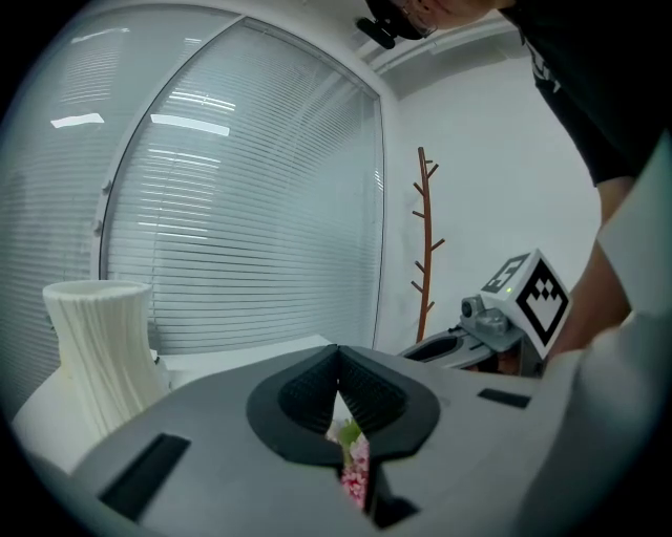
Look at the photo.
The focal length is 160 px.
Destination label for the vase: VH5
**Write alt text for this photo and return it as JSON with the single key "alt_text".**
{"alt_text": "Wide-angle gripper camera view of a room with a white vase, blinds behind glass, a wooden coat rack and a person leaning in from the right."}

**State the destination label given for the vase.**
VH5

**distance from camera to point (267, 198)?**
48.0 centimetres

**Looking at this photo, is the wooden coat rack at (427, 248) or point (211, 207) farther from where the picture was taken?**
the wooden coat rack at (427, 248)

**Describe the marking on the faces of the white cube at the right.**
The cube's faces carry black-and-white square marker patterns made of blocky shapes.

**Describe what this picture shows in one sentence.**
A fisheye view from a gripper shows its dark jaws around a pink flower, with a white vase to the left, window blinds and a coat rack behind, and a person at the right holding another device.

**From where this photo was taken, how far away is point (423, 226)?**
91.5 centimetres

